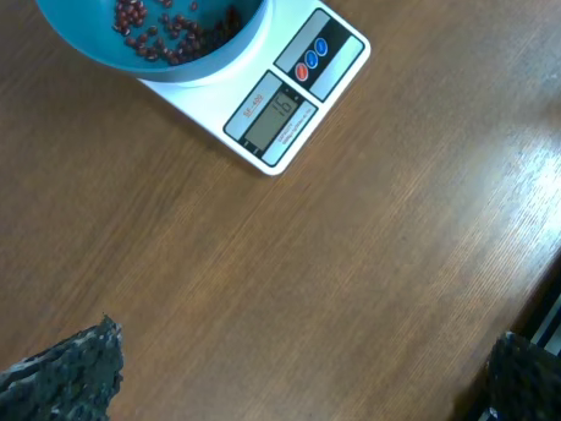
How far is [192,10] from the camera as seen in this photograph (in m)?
0.341

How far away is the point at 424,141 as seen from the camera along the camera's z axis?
1.180 ft

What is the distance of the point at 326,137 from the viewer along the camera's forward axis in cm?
36.4

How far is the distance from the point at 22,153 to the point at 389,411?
401 mm

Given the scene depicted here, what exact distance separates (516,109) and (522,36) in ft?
0.243

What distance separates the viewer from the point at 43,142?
0.375 metres

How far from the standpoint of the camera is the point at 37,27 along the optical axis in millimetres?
385

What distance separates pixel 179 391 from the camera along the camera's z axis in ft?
1.149

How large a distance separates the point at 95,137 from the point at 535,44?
42.5 cm

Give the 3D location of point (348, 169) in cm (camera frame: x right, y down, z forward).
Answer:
(6.3, -3.8, 36.0)

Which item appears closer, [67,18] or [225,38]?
[67,18]

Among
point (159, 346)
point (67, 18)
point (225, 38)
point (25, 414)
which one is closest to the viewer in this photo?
point (25, 414)

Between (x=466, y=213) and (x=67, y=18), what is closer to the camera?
(x=67, y=18)

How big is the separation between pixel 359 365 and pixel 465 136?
230mm

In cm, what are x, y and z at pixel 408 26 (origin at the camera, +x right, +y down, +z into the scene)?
(12.3, -17.6, 37.0)

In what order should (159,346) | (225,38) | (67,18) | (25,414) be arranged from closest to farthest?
(25,414)
(67,18)
(225,38)
(159,346)

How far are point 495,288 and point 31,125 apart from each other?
0.448 metres

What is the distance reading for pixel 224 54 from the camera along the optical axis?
281mm

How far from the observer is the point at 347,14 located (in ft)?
1.225

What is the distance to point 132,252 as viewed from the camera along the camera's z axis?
1.188 ft

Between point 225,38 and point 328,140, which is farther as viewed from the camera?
point 328,140

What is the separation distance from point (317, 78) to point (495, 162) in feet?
0.600

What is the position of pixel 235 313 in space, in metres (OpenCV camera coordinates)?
(-0.039, 0.091, 0.354)
